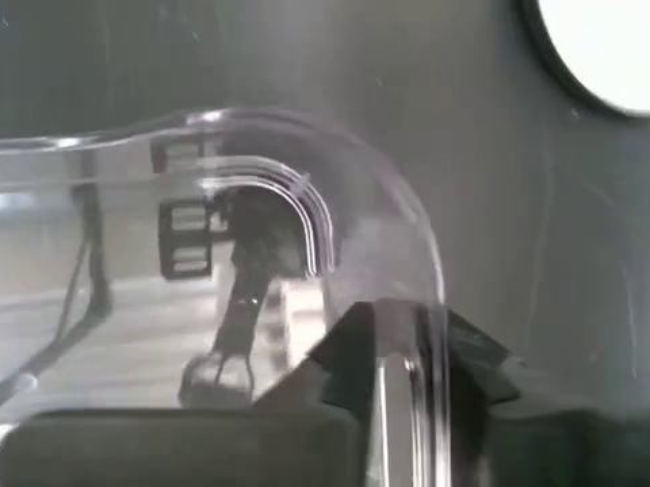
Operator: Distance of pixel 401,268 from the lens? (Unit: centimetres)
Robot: 17.7 cm, roughly.
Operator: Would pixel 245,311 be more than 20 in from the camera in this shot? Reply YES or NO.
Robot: NO
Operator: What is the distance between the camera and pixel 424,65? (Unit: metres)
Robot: About 0.168 m from the camera.
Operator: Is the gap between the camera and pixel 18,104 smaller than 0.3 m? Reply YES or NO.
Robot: YES
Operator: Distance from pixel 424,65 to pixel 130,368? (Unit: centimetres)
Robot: Somewhere around 16.0 cm.
